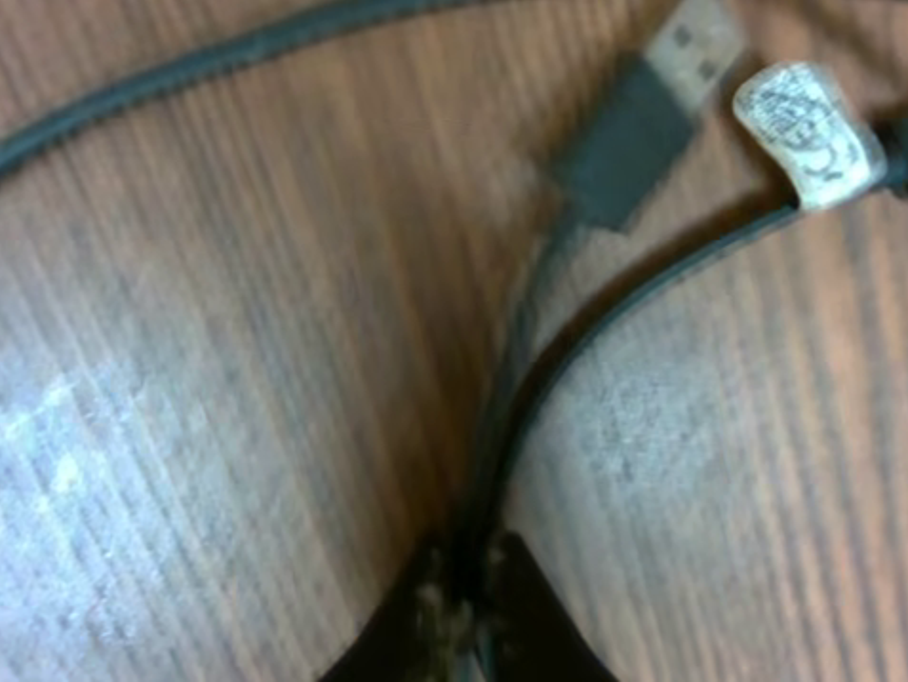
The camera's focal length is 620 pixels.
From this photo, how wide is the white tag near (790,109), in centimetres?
About 1.1 centimetres, judging by the image.
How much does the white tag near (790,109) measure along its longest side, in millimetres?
It's 21 millimetres long.
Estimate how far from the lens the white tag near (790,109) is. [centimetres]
Depth: 8.1 centimetres.
